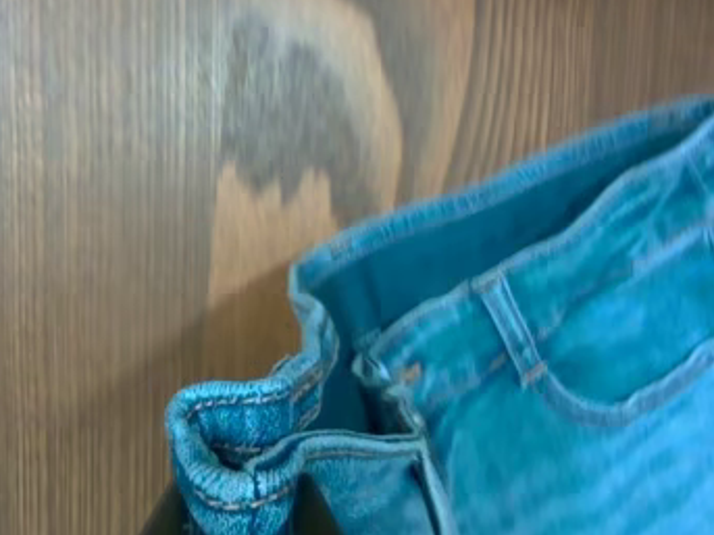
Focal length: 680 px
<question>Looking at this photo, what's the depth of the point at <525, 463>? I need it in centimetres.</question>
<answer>Around 30.0 centimetres.</answer>
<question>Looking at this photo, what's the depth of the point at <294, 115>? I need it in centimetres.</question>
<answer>Around 26.2 centimetres.</answer>
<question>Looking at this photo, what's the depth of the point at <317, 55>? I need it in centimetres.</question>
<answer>Around 26.3 centimetres.</answer>
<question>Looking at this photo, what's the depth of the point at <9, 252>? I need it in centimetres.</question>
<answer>Around 22.9 centimetres.</answer>
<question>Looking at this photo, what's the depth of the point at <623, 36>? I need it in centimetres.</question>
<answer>Around 31.0 centimetres.</answer>
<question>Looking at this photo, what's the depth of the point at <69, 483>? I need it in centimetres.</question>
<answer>Around 24.2 centimetres.</answer>
